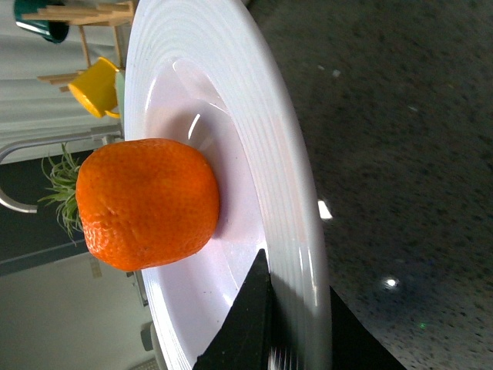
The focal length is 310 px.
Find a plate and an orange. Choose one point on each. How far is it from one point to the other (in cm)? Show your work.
Plate: at (231, 100), depth ≈ 8.6 cm
Orange: at (145, 202), depth ≈ 14.1 cm
Offset in the image plane ≈ 5.2 cm
Depth offset = 14.1 − 8.6 = 5.5 cm
Distance = √(offset in the image plane² + depth offset²) = √(5.2² + 5.5²) = 7.6 cm
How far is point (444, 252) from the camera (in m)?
0.125
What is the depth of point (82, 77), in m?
0.456
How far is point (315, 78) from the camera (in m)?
0.167
